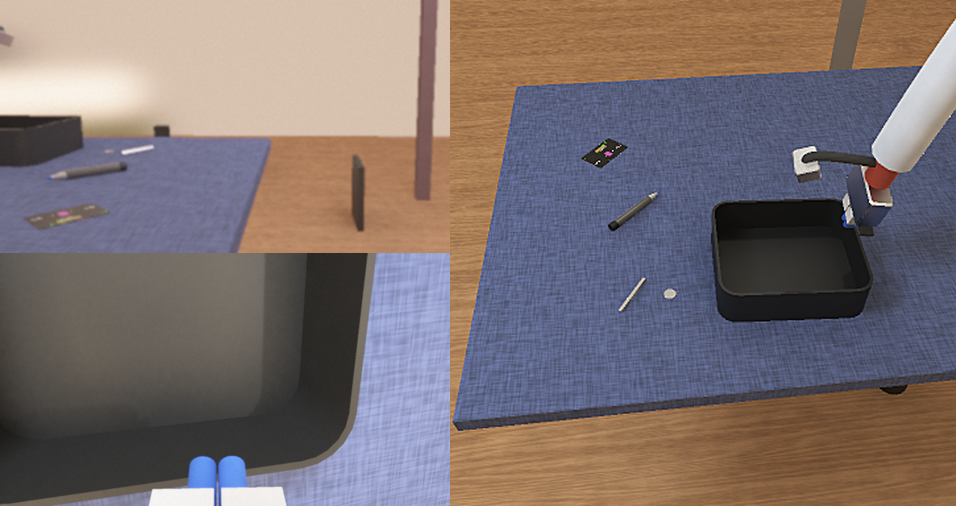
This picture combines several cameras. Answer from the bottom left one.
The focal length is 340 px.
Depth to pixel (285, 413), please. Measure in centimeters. 23.9
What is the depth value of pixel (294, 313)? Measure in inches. 8.9
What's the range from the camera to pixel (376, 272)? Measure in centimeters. 23.4
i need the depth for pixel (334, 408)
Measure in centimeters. 19.8
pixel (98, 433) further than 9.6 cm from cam yes
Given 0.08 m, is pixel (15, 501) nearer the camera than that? no
